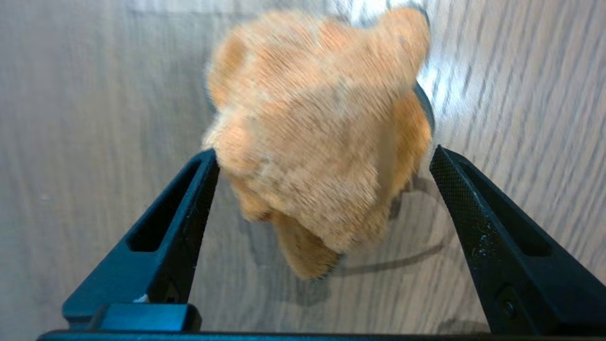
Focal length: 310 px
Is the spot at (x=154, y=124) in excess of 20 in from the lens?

no

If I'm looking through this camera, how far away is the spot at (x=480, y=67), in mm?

161

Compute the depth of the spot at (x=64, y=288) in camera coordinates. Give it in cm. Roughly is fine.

25

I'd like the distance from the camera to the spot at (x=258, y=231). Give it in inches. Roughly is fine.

8

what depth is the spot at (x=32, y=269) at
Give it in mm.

251

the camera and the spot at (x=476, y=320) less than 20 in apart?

yes

